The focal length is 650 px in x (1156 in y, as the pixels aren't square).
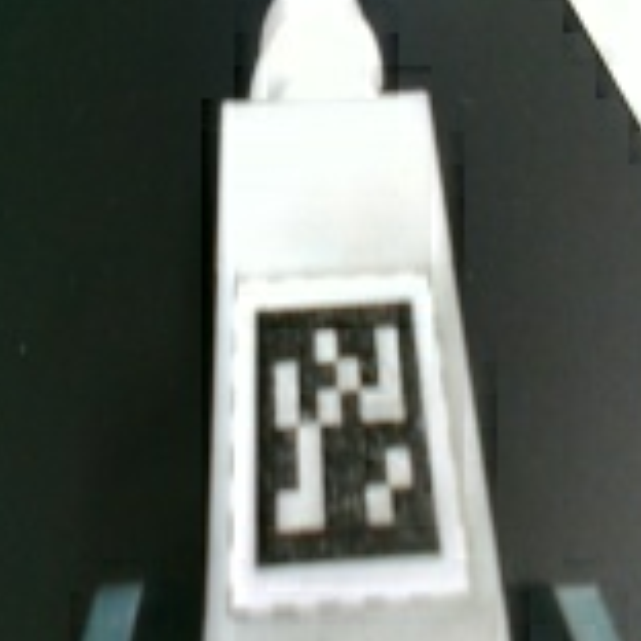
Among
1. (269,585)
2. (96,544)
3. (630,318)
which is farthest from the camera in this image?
(630,318)

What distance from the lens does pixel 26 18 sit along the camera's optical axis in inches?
5.83

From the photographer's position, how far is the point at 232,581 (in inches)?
2.73

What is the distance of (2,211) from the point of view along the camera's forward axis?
12.6 centimetres

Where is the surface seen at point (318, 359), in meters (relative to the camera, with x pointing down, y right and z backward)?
(0.003, 0.000, -0.080)

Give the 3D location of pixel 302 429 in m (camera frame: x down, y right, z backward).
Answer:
(0.007, -0.002, -0.077)

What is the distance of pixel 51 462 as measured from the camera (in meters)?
0.107

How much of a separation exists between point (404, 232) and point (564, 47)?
8.6cm

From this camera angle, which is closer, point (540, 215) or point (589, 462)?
point (589, 462)

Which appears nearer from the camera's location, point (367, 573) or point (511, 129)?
point (367, 573)

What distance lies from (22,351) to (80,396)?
1.2 cm

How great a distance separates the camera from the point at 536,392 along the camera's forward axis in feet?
0.386

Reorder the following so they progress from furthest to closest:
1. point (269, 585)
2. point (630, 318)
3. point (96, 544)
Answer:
point (630, 318) → point (96, 544) → point (269, 585)

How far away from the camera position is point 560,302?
0.126 meters

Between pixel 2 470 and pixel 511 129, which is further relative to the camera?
pixel 511 129

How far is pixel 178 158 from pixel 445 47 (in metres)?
0.064

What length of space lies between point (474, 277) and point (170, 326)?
0.191 ft

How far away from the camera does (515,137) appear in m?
0.142

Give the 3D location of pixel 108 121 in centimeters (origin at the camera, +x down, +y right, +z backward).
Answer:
(-2.4, -4.5, -13.7)

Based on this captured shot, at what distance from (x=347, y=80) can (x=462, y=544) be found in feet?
0.142

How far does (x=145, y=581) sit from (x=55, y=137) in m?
0.063

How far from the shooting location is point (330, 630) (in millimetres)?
68

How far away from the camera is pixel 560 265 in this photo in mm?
129
